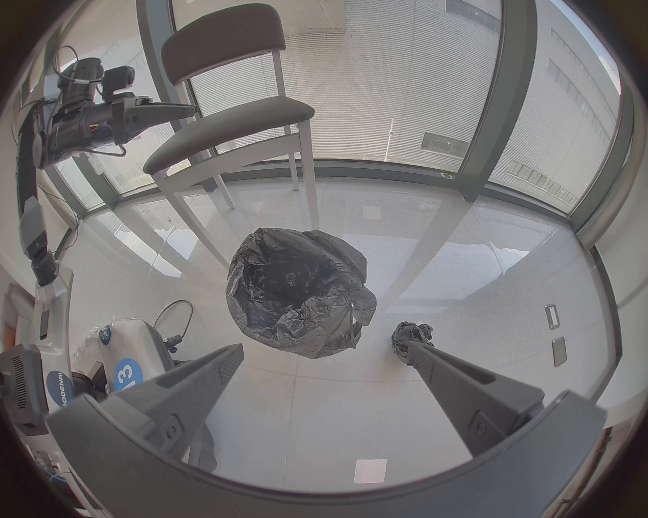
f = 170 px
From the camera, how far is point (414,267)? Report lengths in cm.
57 centimeters.
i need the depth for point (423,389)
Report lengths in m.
0.37 meters.
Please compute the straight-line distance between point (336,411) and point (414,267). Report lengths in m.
0.50 meters.
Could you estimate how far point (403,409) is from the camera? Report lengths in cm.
34 centimeters.
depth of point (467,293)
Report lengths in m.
0.50 meters.
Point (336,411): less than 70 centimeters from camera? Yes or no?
Yes.
